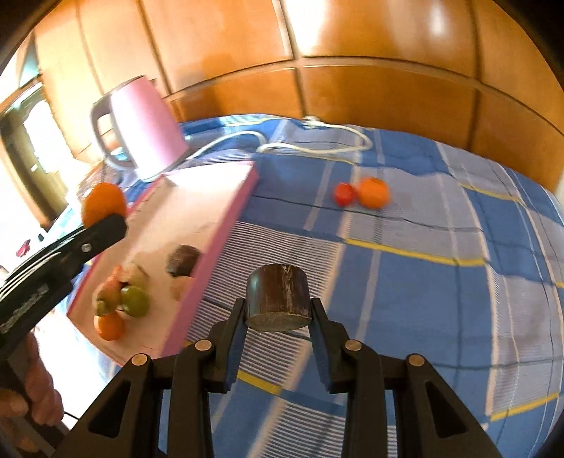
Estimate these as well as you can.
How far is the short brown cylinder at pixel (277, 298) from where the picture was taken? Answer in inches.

3.8 inches

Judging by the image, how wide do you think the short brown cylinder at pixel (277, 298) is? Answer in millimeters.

31 millimeters

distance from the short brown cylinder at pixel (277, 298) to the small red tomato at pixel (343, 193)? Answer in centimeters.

17.9 centimeters

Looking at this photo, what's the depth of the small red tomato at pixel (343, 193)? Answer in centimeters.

23.5 centimeters

